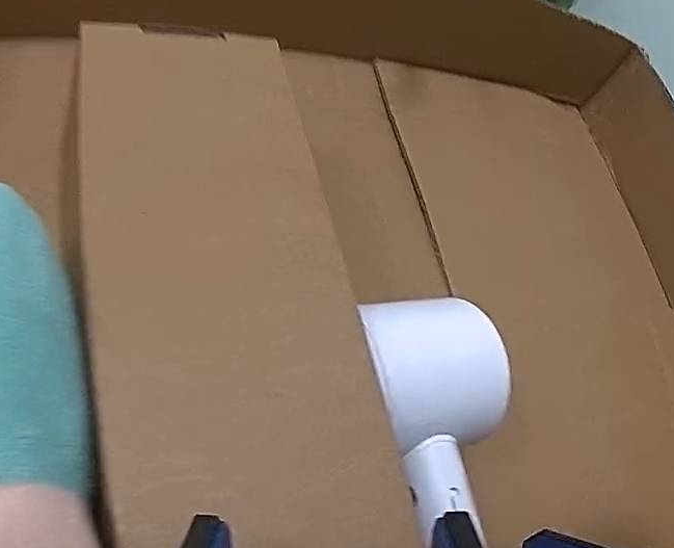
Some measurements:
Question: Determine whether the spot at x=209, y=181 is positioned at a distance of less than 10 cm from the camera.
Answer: No

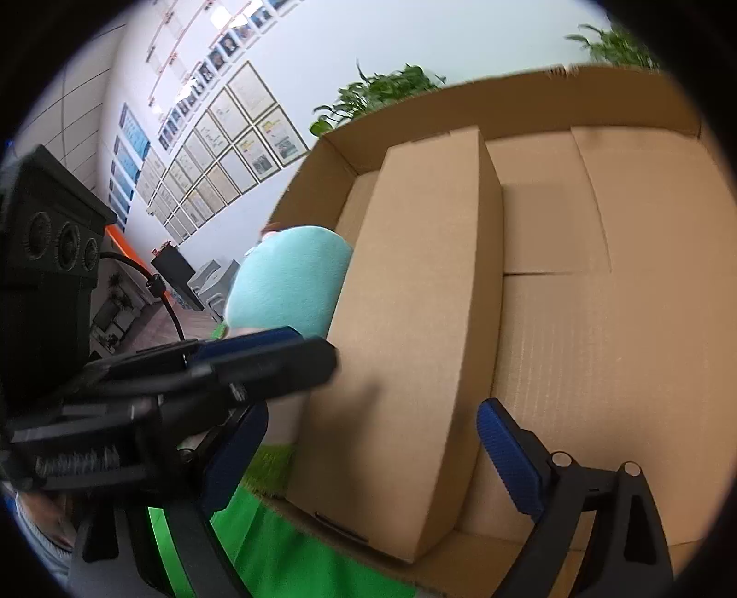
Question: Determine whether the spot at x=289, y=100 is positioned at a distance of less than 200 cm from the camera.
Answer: Yes

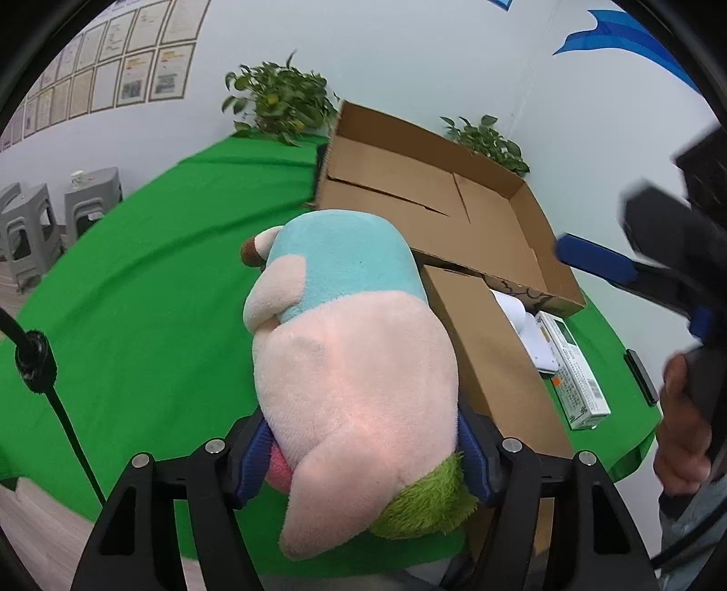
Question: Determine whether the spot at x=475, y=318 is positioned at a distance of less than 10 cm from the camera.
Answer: No

